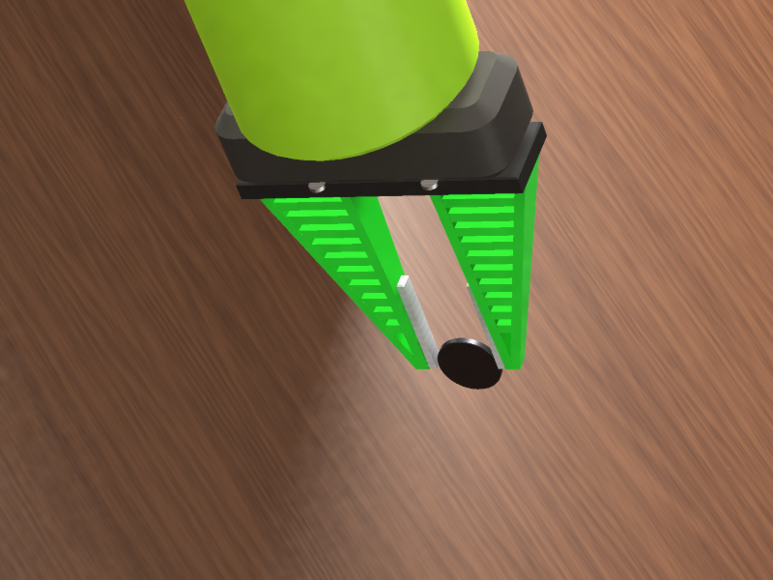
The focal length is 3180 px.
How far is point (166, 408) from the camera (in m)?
1.866
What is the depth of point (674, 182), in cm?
201.3
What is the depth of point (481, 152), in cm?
83.9
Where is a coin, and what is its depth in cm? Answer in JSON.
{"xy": [469, 363], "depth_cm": 92.2}
